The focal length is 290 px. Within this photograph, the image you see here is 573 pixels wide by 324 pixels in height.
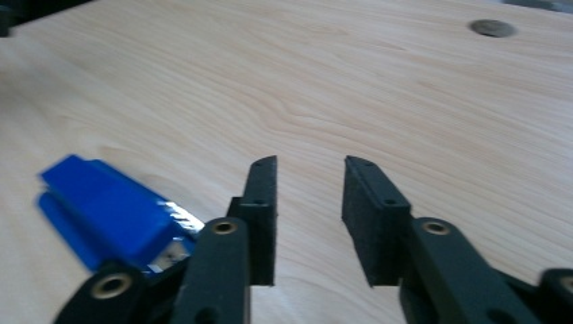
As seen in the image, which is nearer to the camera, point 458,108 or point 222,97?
point 458,108

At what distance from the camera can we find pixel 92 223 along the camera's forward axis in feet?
0.51

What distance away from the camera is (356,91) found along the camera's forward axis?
0.886ft

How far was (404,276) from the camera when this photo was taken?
7.3cm

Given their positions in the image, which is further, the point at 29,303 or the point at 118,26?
the point at 118,26

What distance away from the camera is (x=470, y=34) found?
331mm

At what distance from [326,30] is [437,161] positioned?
23.0 centimetres

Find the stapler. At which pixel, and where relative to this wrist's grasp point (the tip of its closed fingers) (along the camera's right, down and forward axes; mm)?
(111, 209), offset (-103, 20, 45)

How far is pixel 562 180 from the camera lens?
190mm

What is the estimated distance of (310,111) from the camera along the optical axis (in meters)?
0.25

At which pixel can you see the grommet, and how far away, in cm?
[492, 27], 34.0 cm

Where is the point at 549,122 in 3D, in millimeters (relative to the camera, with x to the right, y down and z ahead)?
(205, -31, 227)

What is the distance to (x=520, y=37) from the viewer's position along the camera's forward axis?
321mm

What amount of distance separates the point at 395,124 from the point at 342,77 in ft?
0.26

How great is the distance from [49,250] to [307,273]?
0.513 feet

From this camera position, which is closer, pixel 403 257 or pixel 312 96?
pixel 403 257

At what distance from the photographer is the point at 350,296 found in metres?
0.15

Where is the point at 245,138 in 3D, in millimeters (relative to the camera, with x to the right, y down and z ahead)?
(-32, -19, 235)

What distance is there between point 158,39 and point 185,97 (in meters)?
0.15
